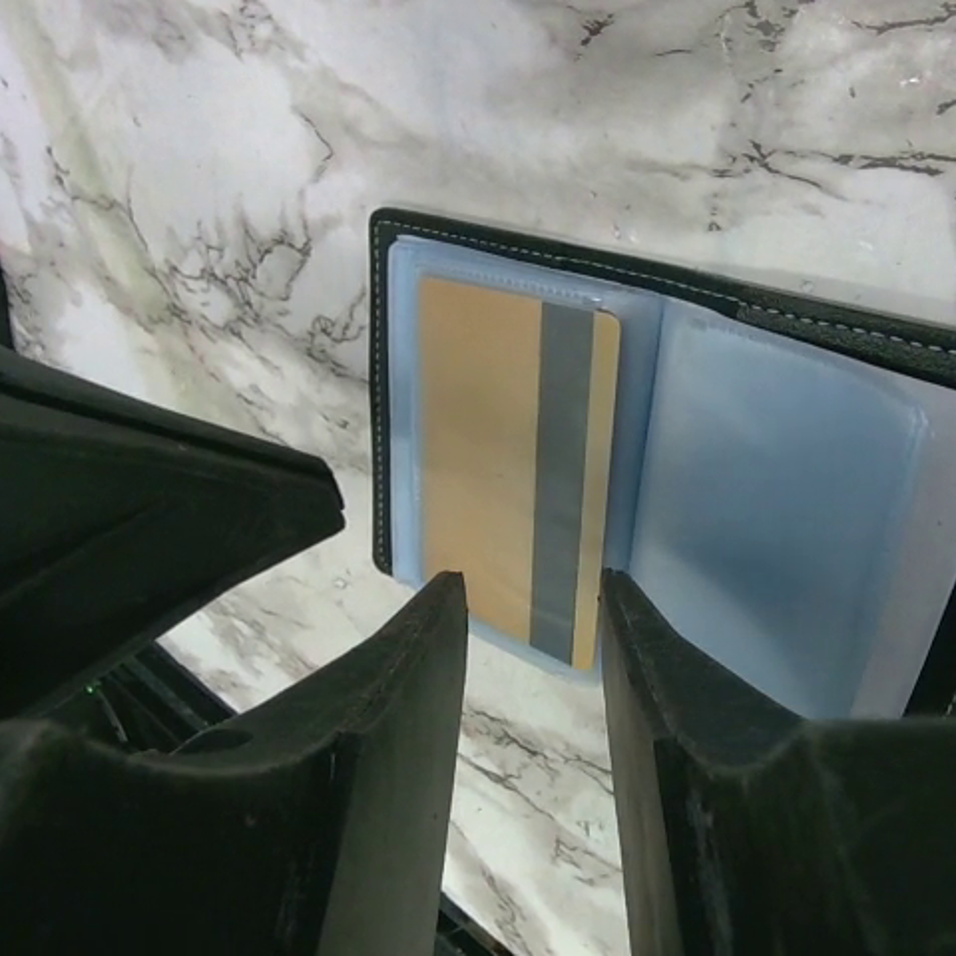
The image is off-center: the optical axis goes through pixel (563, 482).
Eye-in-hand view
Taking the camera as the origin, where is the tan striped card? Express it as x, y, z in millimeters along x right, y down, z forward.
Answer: -9, -24, 169
